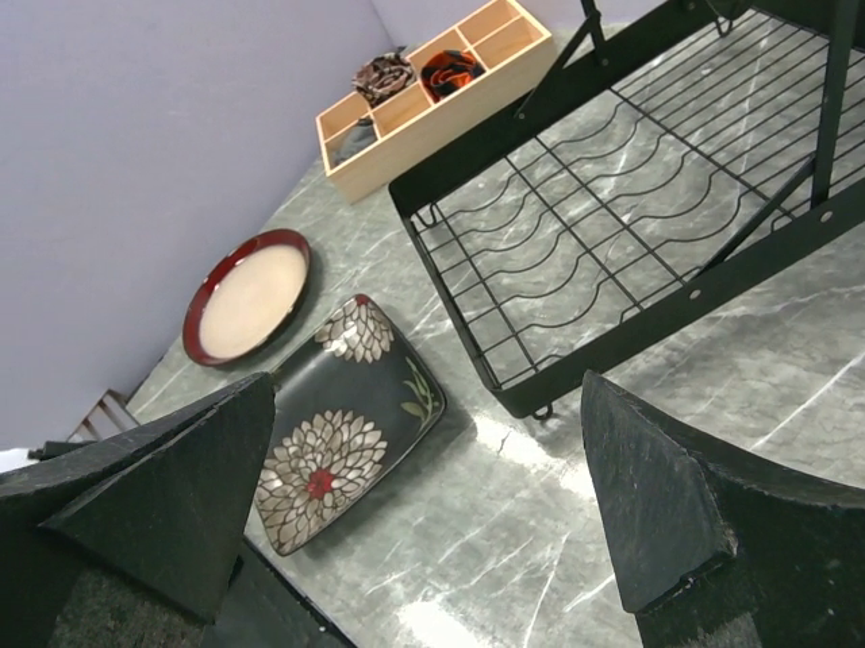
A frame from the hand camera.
the rack located at (673, 165) lateral offset from jaws (cm; use signs: + is right)	+21.2
the rack located at (673, 165) depth along approach from the fingertips (cm)	33.8
